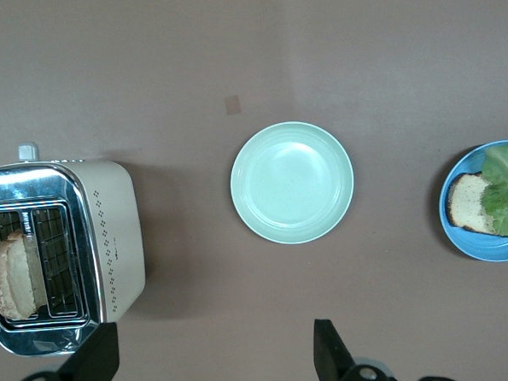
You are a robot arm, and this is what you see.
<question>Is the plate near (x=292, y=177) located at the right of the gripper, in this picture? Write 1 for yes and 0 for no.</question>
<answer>1</answer>
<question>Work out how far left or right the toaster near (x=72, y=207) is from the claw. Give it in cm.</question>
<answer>left by 18.9 centimetres</answer>
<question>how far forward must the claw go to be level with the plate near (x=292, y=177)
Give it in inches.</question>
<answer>15.5 inches</answer>
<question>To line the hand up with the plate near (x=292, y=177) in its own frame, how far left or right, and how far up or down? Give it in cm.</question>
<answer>right by 9.8 centimetres, up by 7.0 centimetres</answer>
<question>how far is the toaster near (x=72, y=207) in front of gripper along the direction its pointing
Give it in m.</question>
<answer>0.232 metres</answer>
